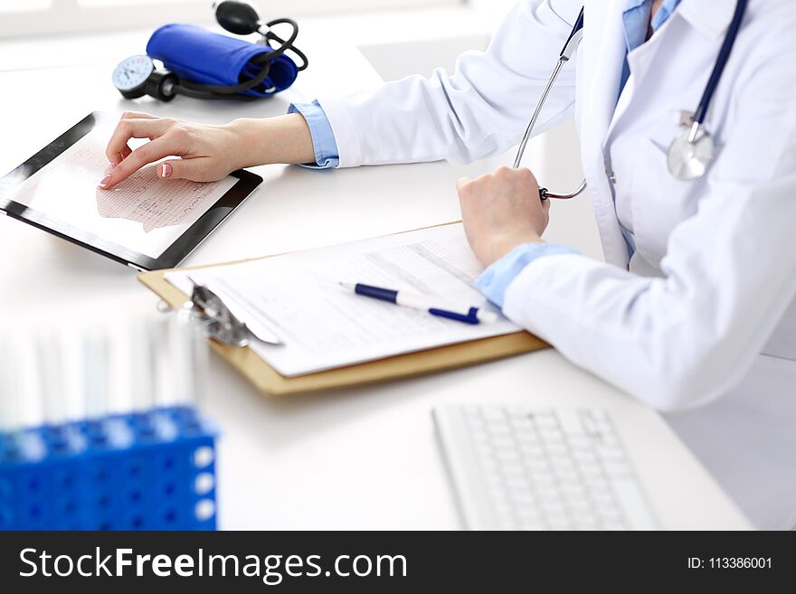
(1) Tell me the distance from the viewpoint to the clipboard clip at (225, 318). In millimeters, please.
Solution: It's 1175 millimeters away.
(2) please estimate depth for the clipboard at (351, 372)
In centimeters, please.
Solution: Approximately 113.9 centimeters.
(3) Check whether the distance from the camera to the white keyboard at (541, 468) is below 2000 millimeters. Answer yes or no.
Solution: yes
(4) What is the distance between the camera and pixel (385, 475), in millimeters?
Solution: It's about 1060 millimeters away.
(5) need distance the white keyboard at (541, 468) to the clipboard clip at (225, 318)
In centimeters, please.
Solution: 28.6 centimeters or so.
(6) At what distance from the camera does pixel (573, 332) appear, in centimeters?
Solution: I'd estimate 116.2 centimeters.
